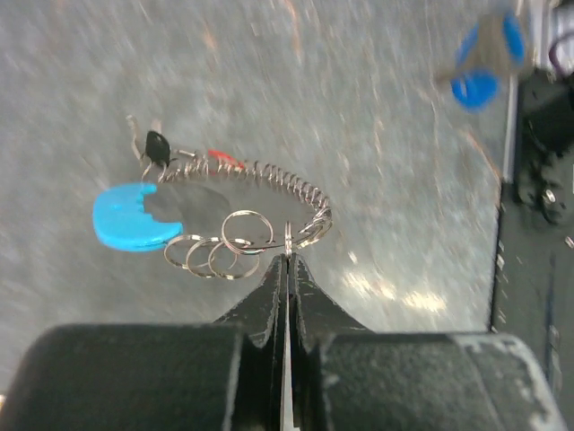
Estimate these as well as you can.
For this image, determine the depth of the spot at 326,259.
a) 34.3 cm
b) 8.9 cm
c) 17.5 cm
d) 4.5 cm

a

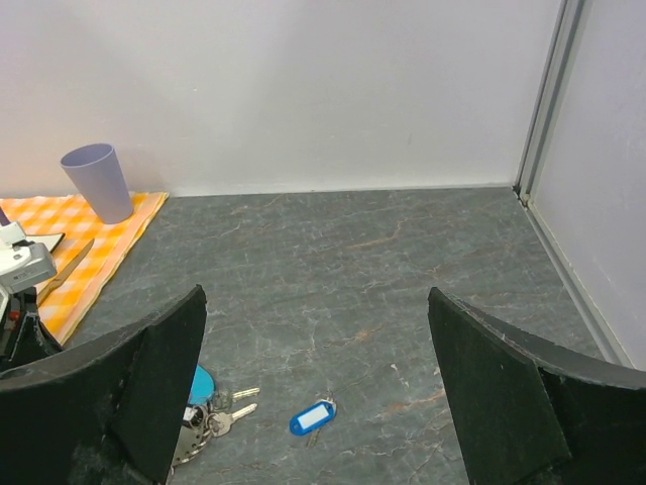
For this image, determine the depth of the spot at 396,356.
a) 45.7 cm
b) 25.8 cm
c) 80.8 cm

a

